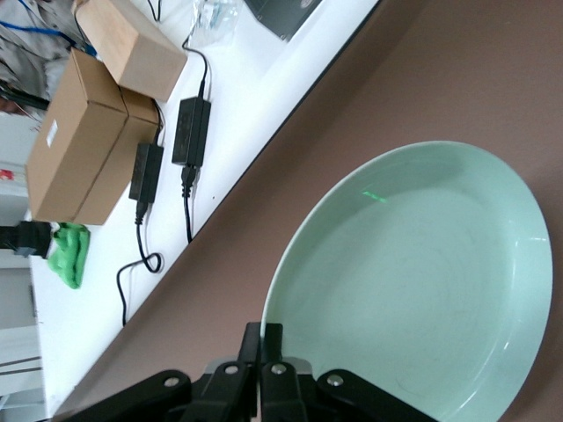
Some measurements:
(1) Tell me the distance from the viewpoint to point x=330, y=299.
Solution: 16.6 cm
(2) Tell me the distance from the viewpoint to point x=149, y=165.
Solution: 60.4 cm
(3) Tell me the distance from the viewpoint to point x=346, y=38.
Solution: 38.0 cm
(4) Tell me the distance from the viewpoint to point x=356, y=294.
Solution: 16.9 cm
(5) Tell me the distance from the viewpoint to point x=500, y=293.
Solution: 19.7 cm
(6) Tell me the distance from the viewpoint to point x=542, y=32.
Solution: 26.1 cm
